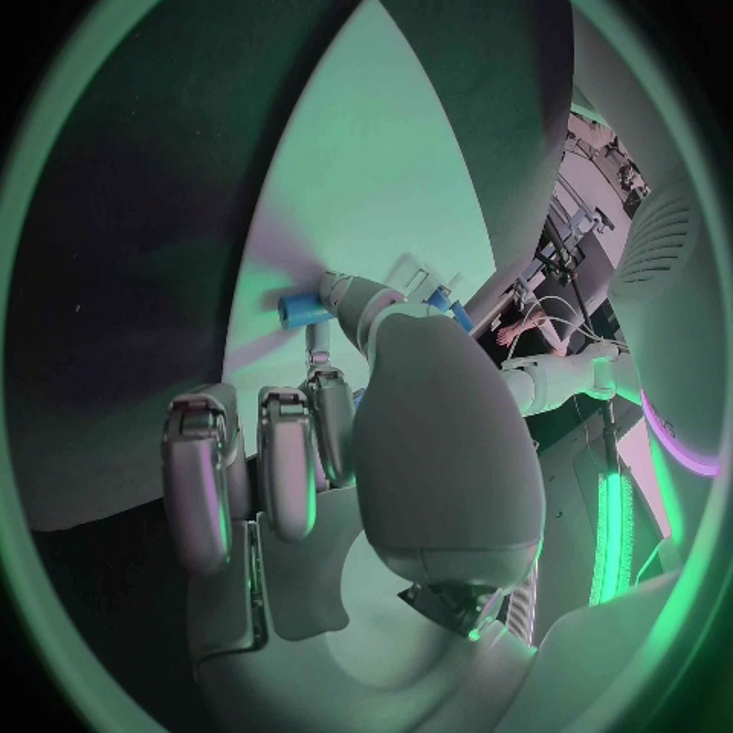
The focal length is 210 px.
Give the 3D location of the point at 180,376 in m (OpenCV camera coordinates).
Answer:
(-0.108, 0.005, 0.095)

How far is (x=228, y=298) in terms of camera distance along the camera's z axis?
0.086 m

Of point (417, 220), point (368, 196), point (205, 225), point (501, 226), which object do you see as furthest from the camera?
point (501, 226)

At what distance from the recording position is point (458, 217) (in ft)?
0.462

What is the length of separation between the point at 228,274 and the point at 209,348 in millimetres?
42

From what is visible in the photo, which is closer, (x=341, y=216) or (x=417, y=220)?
(x=341, y=216)

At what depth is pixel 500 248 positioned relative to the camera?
250mm

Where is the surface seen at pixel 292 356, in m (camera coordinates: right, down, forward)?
(-0.053, -0.006, 0.154)

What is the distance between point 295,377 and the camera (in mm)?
182

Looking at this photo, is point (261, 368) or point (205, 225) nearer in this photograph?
point (205, 225)

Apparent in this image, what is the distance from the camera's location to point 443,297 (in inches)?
6.89

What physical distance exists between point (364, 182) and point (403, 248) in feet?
0.201

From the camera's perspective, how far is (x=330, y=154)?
0.062 meters

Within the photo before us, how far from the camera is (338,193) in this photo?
0.078 m

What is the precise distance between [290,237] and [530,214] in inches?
13.87

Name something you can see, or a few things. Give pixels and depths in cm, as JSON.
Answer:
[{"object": "small blue peg", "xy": [301, 306], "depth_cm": 10.6}]

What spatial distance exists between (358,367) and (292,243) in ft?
0.605

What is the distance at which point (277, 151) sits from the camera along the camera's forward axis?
0.052 m
